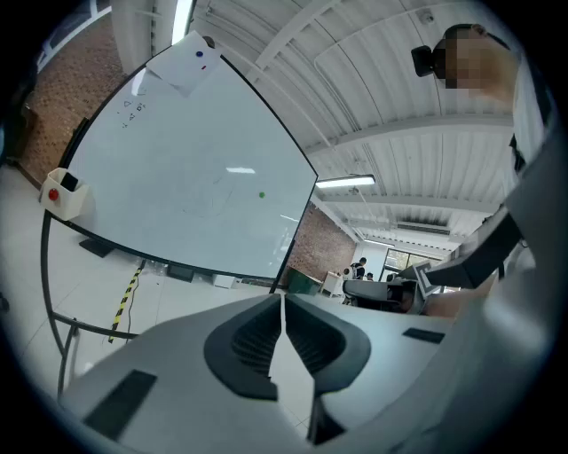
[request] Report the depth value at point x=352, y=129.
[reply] Depth: 165.3 cm.
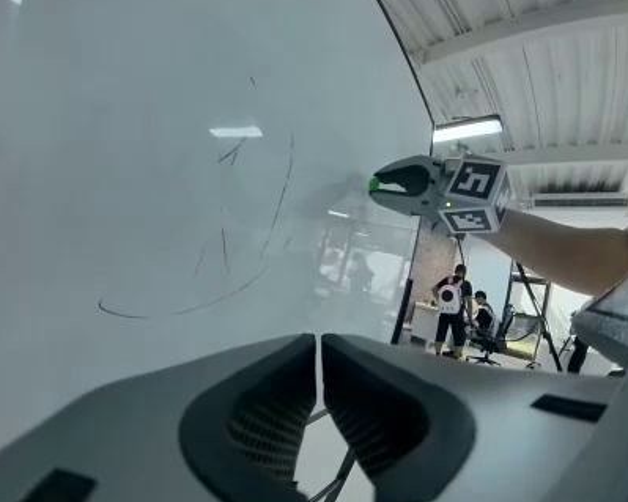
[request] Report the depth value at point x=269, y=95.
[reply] Depth: 23.6 cm.
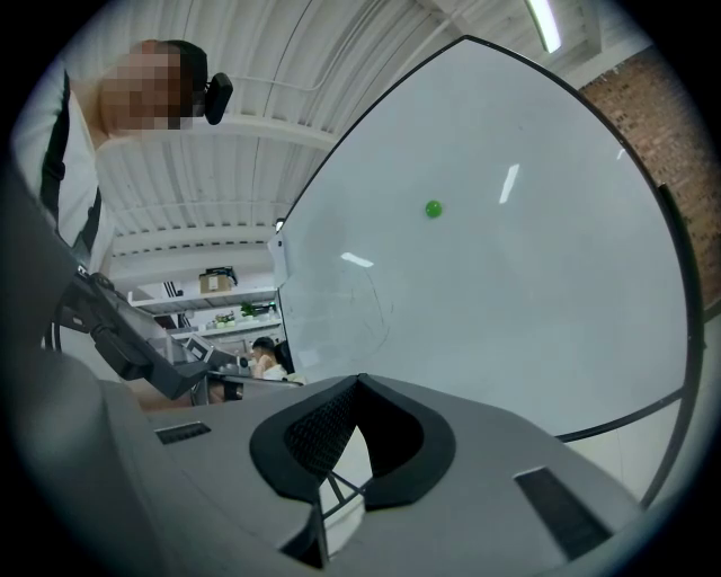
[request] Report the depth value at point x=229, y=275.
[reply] Depth: 204.1 cm.
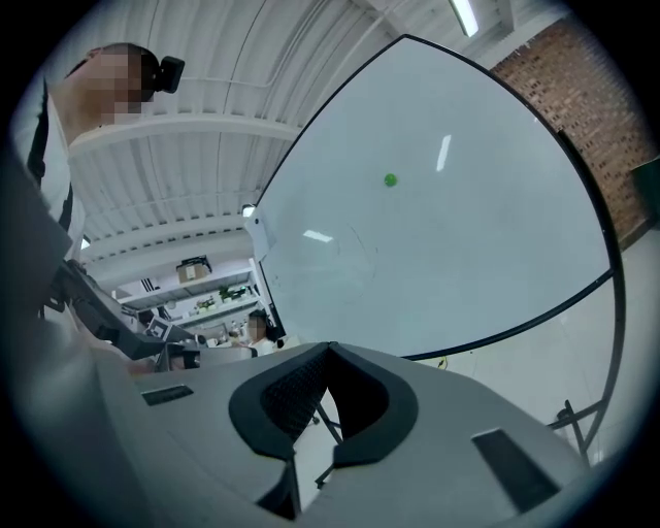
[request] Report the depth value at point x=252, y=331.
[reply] Depth: 142.5 cm.
